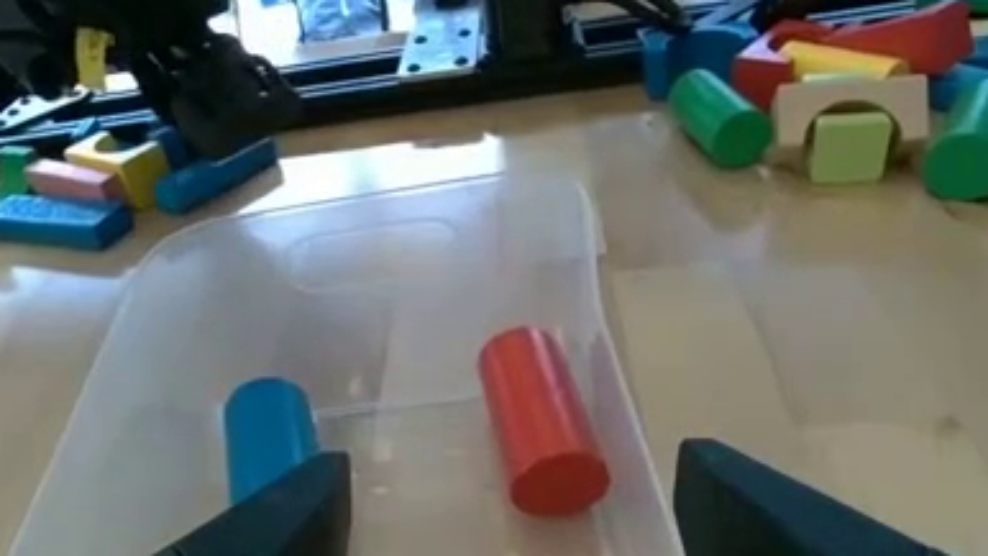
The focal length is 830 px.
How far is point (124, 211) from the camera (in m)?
0.461
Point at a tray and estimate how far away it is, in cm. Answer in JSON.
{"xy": [172, 383], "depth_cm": 34.4}
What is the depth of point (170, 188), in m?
0.460
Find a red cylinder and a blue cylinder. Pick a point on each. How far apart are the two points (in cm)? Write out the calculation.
Red cylinder: pixel (543, 424), depth ≈ 24.2 cm
Blue cylinder: pixel (267, 426), depth ≈ 26.1 cm
Difference in the image plane ≈ 8.4 cm
Depth difference = 26.1 - 24.2 = 1.9 cm
Straight-line distance = √(difference in the image plane² + depth difference²) = √(8.4² + 1.9²) = 8.6 cm
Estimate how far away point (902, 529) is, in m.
0.231
